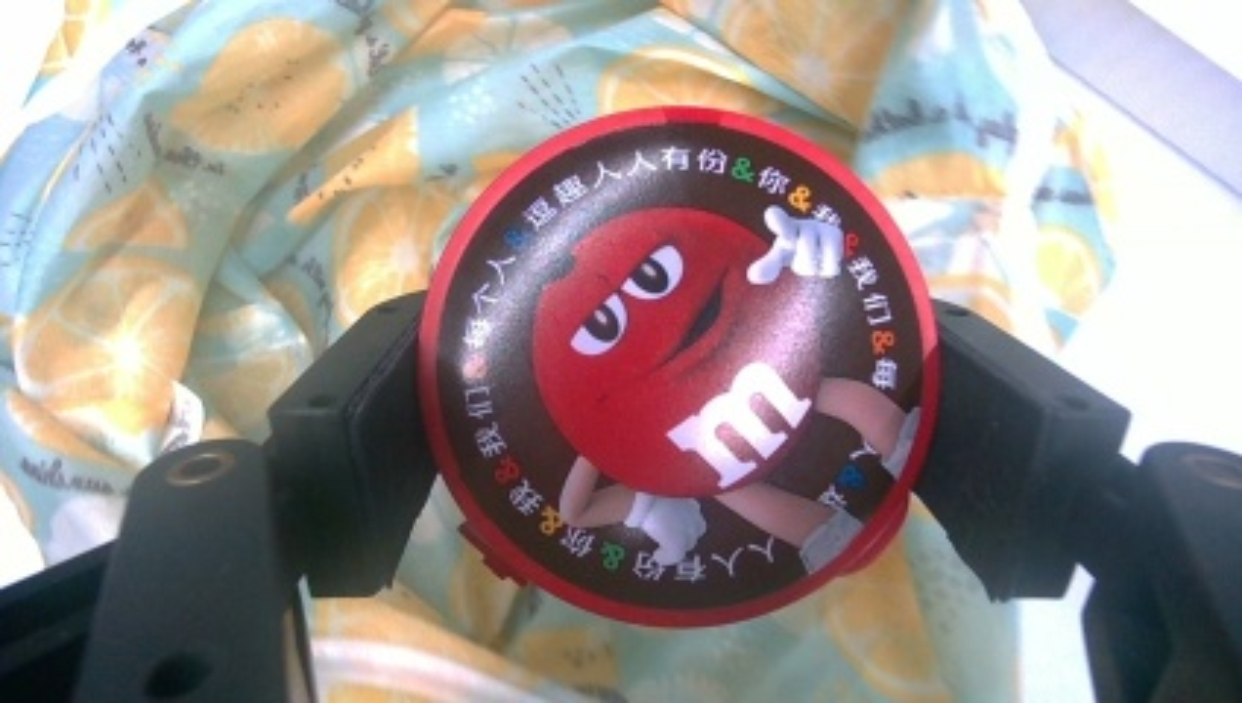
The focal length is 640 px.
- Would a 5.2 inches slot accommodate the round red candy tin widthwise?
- yes
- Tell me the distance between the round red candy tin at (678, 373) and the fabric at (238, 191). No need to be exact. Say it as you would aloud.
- six inches
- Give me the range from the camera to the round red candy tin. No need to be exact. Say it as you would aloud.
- three inches
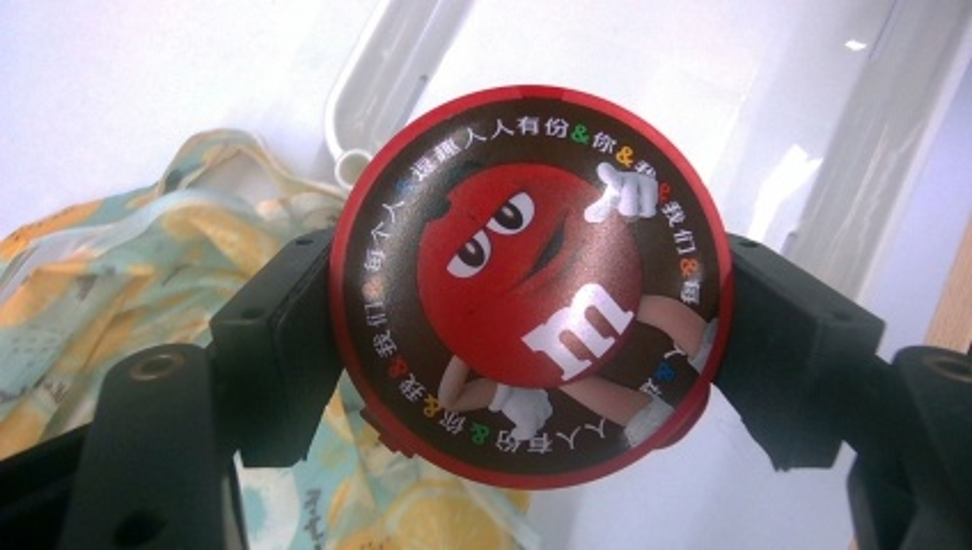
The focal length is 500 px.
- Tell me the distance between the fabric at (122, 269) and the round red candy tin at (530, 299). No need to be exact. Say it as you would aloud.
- seven inches
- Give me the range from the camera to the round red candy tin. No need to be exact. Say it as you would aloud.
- three inches
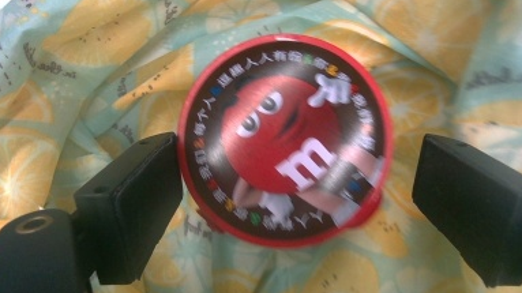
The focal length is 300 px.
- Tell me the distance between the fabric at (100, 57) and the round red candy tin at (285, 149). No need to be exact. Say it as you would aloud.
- four inches
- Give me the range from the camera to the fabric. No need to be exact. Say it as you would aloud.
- five inches
